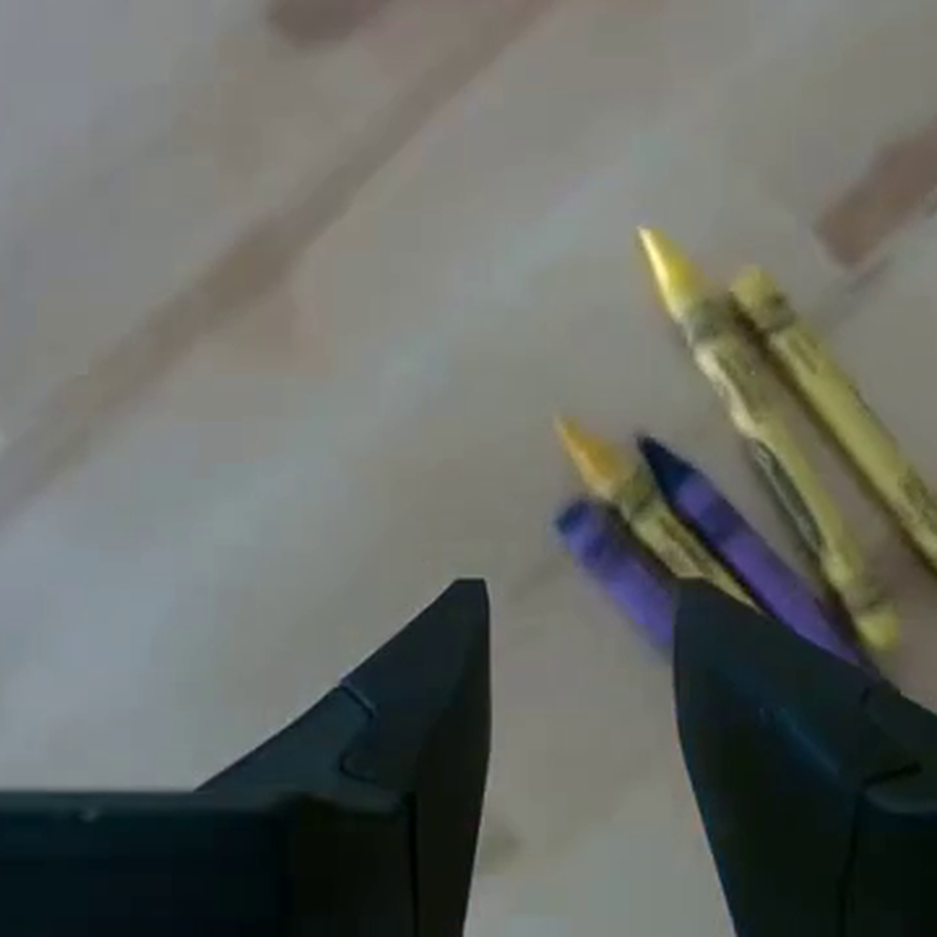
If the jaws kept going straight ahead, would they pass within 3 cm of the purple crayon seen at (774, 584)? Answer yes or no. no
How far do I shift left or right to line up with the yellow paper-wrapped crayon seen at (618, 480) in cm? right by 1.0 cm
